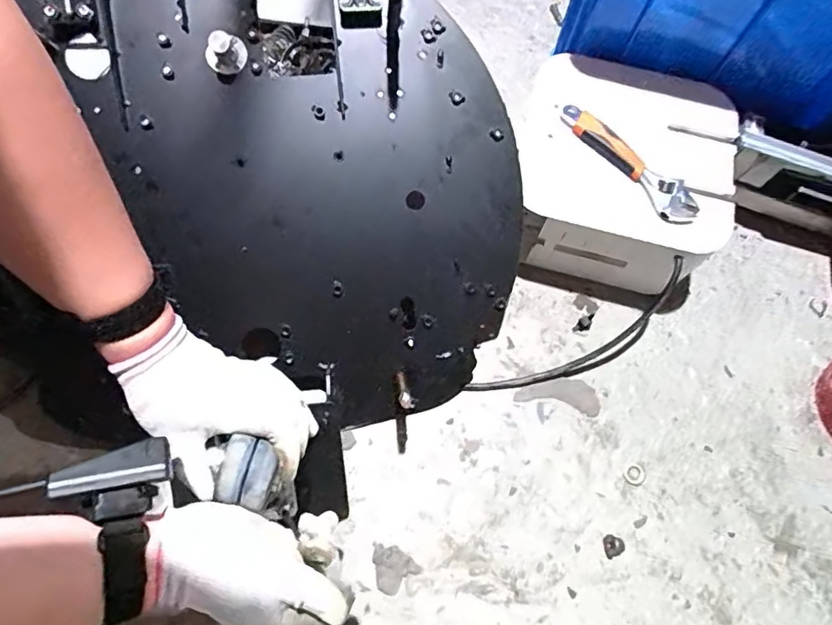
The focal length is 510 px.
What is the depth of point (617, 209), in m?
0.590
